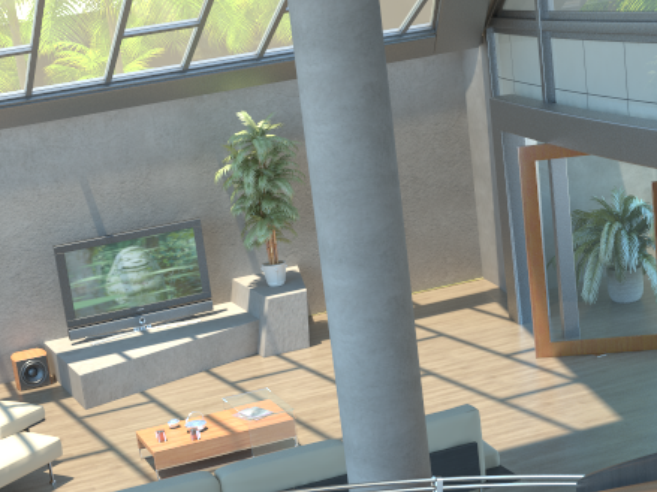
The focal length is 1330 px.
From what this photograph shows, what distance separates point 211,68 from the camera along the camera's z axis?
1281 centimetres

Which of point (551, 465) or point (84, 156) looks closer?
point (551, 465)

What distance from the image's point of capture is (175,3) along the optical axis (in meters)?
11.4

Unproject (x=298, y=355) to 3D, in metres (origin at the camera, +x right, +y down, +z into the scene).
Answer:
(-0.31, 1.11, 13.49)

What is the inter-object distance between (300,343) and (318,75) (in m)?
8.28

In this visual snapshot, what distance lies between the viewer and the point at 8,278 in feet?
44.6

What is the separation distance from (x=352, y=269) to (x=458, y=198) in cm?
983

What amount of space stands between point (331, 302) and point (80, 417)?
7.01 metres

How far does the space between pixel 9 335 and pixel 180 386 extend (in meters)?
2.10

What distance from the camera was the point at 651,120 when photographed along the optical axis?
10.5m

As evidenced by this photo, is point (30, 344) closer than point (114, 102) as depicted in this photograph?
No

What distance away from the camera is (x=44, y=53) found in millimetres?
11544

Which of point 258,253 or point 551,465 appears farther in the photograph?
point 258,253

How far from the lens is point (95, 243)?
44.2 ft

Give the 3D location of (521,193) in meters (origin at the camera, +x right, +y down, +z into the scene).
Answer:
(1.72, -0.46, 12.16)

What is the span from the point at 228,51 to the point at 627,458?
5.42 metres

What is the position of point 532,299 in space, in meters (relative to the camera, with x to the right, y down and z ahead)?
(1.85, 0.50, 12.36)

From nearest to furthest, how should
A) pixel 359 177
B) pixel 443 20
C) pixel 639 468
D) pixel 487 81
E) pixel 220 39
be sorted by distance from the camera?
1. pixel 639 468
2. pixel 359 177
3. pixel 220 39
4. pixel 443 20
5. pixel 487 81

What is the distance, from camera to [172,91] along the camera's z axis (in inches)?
510

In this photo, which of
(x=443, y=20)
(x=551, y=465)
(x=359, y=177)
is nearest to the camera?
(x=359, y=177)

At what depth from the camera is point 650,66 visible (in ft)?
34.6

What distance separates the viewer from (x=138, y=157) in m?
13.9

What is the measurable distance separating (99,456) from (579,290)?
458 centimetres
